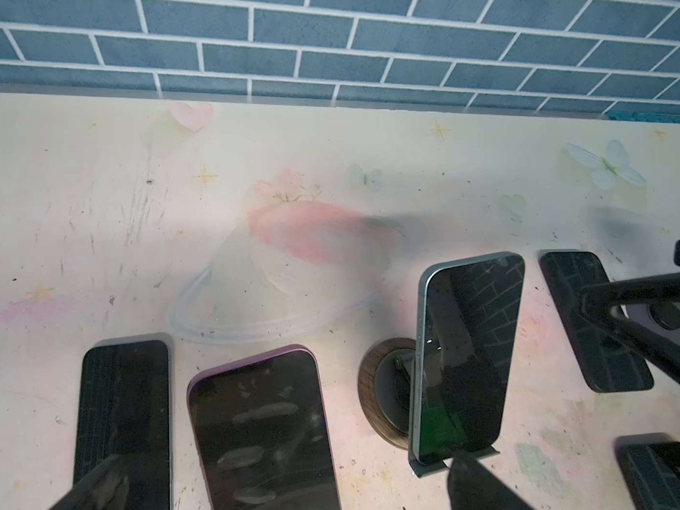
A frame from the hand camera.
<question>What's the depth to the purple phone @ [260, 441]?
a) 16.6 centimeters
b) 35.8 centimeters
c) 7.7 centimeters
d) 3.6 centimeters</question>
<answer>a</answer>
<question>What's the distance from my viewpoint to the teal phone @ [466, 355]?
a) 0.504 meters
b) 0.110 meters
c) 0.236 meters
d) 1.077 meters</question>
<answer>c</answer>
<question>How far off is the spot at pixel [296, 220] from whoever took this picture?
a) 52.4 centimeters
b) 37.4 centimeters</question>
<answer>b</answer>
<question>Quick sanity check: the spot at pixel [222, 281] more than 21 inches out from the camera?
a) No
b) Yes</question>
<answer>a</answer>
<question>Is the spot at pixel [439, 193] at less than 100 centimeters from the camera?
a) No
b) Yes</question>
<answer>b</answer>
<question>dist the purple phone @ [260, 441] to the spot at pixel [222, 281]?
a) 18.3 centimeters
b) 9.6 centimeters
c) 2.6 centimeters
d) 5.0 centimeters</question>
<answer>a</answer>
